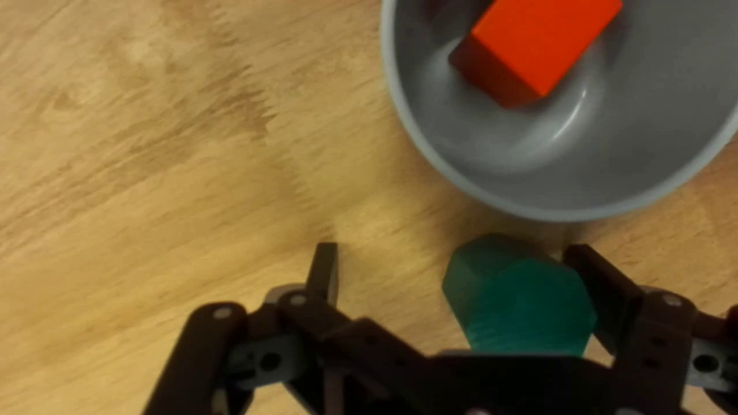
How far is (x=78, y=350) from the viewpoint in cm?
16.4

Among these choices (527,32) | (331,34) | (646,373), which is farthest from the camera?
(331,34)

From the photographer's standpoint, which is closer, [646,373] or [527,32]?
[646,373]

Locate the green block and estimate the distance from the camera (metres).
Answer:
(522, 297), 0.124 metres

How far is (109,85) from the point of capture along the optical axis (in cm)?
15.1

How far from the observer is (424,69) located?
0.148m

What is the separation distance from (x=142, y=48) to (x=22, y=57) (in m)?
0.042

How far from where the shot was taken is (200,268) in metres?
0.160

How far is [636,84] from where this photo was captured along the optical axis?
0.129 meters

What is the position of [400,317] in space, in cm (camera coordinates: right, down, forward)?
(1.2, 4.2, 16.3)

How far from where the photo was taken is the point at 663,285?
6.38 inches

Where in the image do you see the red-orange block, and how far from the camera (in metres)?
(539, 48), 0.114 metres

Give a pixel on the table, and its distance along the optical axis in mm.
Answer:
(392, 271), 161 mm

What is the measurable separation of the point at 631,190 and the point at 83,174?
176 mm

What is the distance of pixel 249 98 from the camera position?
0.152 m

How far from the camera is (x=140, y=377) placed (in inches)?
6.53

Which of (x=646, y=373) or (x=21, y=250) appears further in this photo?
(x=21, y=250)

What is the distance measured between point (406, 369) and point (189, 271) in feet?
0.356

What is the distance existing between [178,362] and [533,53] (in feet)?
0.378

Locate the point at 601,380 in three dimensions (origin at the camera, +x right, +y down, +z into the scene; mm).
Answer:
(47, 35, 87)
